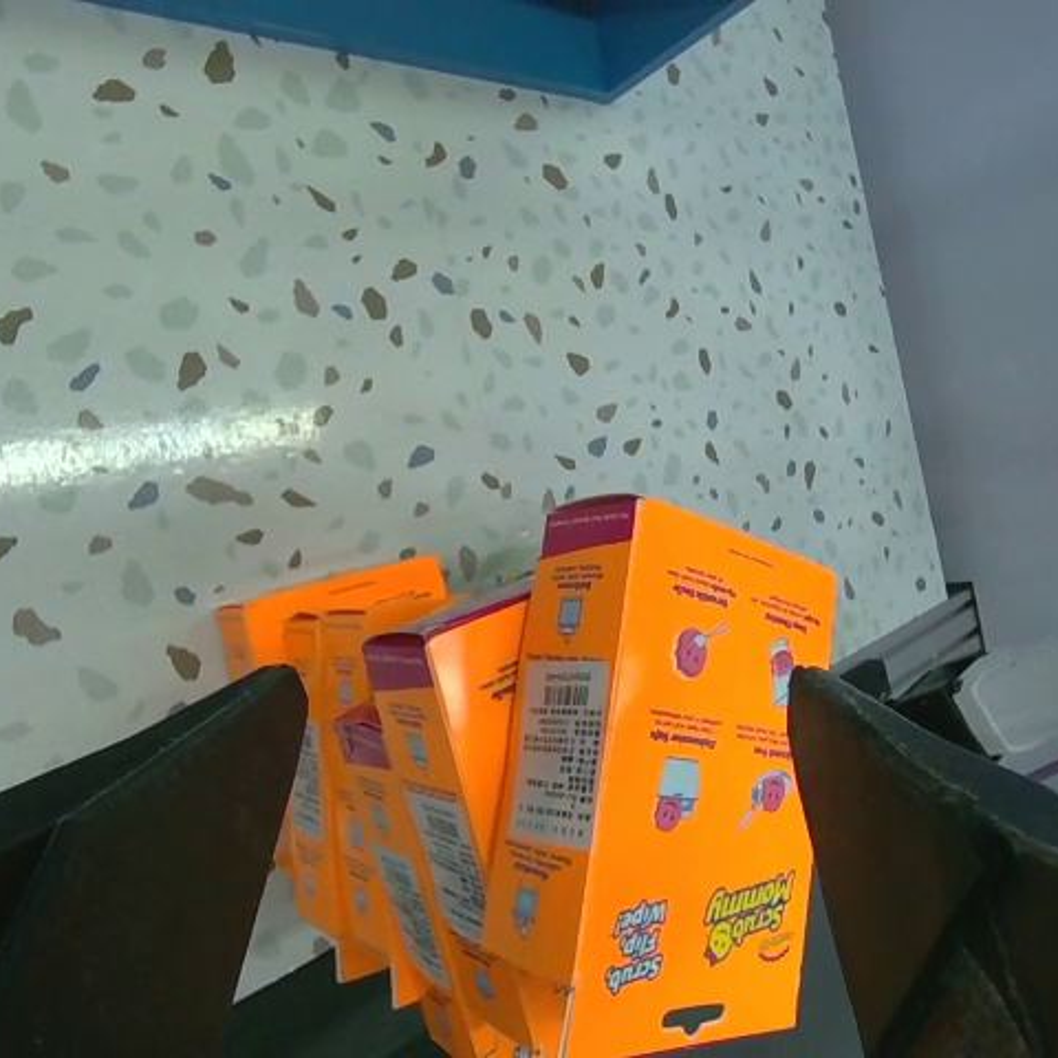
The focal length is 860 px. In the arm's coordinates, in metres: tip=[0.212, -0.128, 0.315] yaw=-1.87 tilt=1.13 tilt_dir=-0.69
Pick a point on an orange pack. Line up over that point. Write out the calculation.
Orange pack: at (651, 865)
Where the gripper would land: (134, 667)
Gap right in the image ≈ 0.081 m
Gap up in the image ≈ -0.052 m
Image right, in the arm's axes = (cos(yaw), sin(yaw)) = (cos(-1.87), sin(-1.87)) = (-0.295, -0.956)
Image up, in the arm's axes = (-sin(yaw), cos(yaw)) = (0.956, -0.295)
Move = gap right × image right + gap up × image up = 0.081 × (-0.295, -0.956) + (-0.052) × (0.956, -0.295) = (-0.074, -0.062) m
Goal = tip + move = (0.212, -0.128) + (-0.074, -0.062) = (0.138, -0.190) m
Distance to move = √((-0.074)² + (-0.062)²) = 0.097 m
Lined up before the move (within 0.02 m)? 0.097 ≥ 0.02, so no
